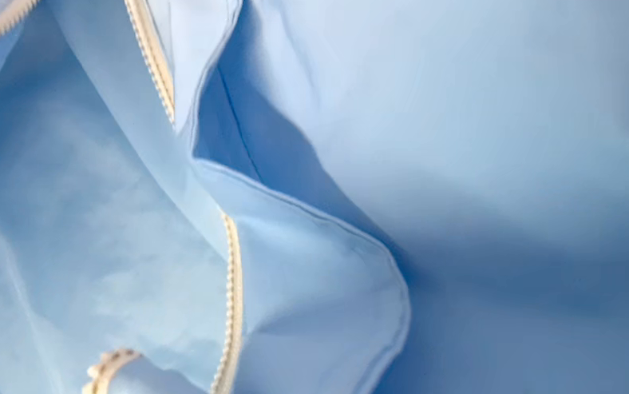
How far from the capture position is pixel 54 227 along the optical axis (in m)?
0.27

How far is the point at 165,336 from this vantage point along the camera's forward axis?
0.798 feet

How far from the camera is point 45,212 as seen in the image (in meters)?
0.27

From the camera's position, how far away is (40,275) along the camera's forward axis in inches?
10.47
